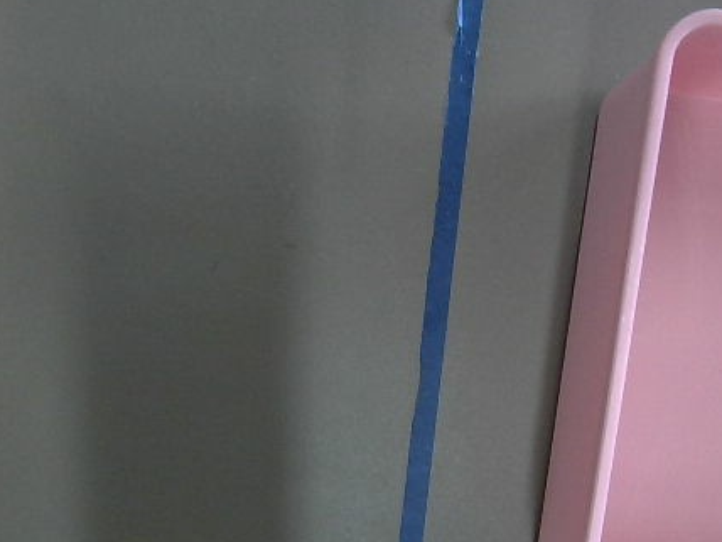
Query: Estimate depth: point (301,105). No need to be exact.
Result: ~32 cm
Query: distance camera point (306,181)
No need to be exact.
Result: ~32 cm
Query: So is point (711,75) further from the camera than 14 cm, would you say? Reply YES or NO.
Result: YES
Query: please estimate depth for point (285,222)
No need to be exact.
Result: ~32 cm
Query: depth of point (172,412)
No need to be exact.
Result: ~34 cm
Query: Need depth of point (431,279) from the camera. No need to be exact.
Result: ~32 cm
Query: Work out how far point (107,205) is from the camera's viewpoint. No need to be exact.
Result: ~33 cm
